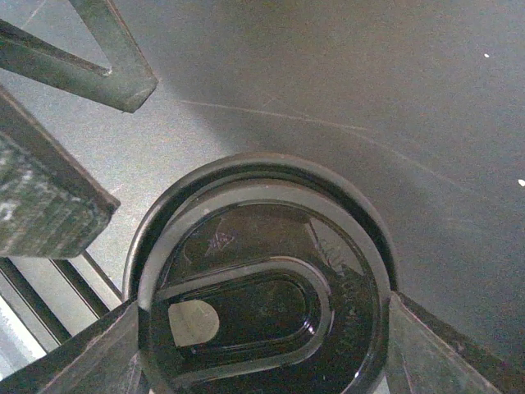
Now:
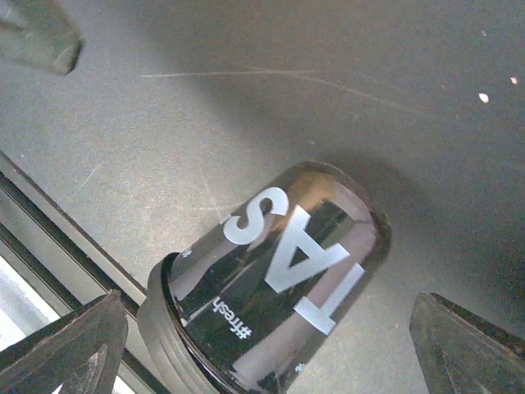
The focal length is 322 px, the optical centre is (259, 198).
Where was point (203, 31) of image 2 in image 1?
[256, 68]
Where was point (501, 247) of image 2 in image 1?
out of view
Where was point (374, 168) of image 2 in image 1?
[412, 235]
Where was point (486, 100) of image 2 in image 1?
[523, 185]
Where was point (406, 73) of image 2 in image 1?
[453, 147]
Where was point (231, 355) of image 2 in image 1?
out of view
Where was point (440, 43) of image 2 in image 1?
[487, 124]
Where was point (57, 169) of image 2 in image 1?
hidden
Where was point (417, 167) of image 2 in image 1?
[453, 240]
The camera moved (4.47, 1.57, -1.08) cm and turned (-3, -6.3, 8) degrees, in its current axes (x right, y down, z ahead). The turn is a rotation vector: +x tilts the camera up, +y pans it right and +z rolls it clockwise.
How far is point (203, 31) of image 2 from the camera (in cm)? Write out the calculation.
Match in image 1: (256, 68)
Lens distortion: small
Without the rotation = (256, 68) rotated by (3, 6.3, -8) degrees = (272, 47)
Disparity in x = 272 - 203 = 69 px
Pixels from centre = 272 - 259 = 13 px
Depth = (focal length · move right - pixels from centre · move ahead) / disparity = (322 · 4.47 - 13 · (-1.08)) / 69 = (1439.34 - (-14.04)) / 69 = 1453.38 / 69 = 21.1 cm
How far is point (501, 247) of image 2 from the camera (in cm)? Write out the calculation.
Match in image 1: out of view, so can't triangulate
Estimated depth ≈ 17.7 cm
